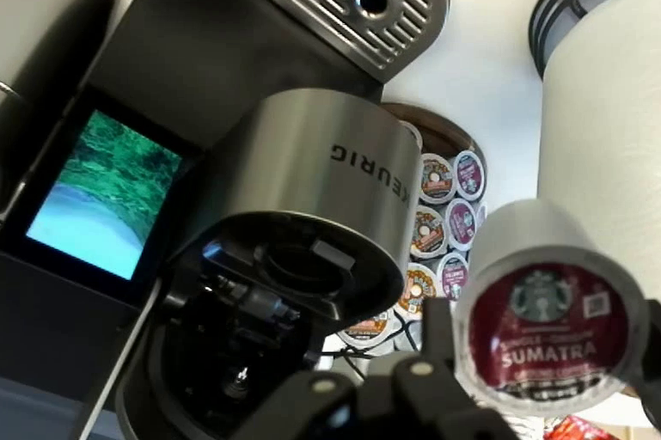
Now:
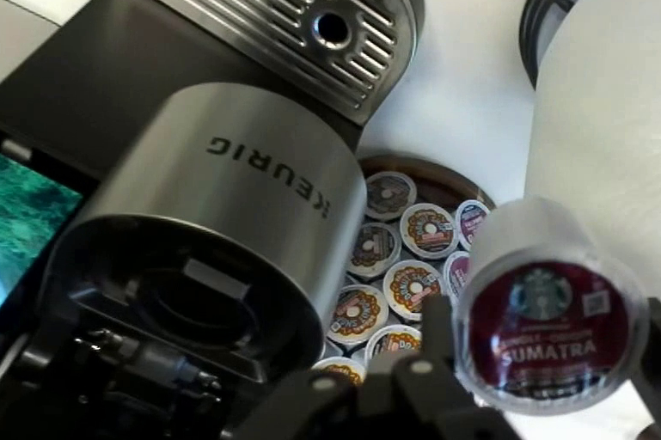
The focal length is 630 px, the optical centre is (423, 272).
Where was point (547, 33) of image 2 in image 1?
[559, 32]
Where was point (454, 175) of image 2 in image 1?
[451, 126]
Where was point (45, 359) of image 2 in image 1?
[182, 301]
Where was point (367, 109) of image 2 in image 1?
[391, 71]
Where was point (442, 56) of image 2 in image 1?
[460, 29]
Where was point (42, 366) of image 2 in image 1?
[180, 306]
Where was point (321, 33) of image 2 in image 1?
[362, 4]
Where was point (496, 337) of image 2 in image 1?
moved
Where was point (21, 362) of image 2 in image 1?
[164, 302]
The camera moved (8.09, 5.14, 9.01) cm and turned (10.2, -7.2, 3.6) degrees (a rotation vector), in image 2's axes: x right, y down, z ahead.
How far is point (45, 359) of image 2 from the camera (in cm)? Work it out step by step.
Same point in image 1: (182, 301)
Lens distortion: small
Corrected for the turn = (182, 301) rotated by (-10.2, 7.2, -3.6) degrees = (270, 425)
Shift in x = 270 − 45 = 225 px
Pixels from centre = 270 − 423 = -153 px
Depth = (focal length × move right − pixels from centre × move ahead) ÷ shift = (630 × 8.09 − (-153) × 9.01) ÷ 225 = (5096.7 − (-1378.53)) ÷ 225 = 6475.23 ÷ 225 = 28.8 cm
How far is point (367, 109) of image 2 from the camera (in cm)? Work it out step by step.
Same point in image 1: (391, 71)
Lens distortion: small
Corrected for the turn = (391, 71) rotated by (-10.2, 7.2, -3.6) degrees = (461, 189)
Shift in x = 461 − 367 = 94 px
Pixels from centre = 461 − 423 = 38 px
Depth = (focal length × move right − pixels from centre × move ahead) ÷ shift = (630 × 8.09 − 38 × 9.01) ÷ 94 = (5096.7 − 342.38) ÷ 94 = 4754.32 ÷ 94 = 50.6 cm
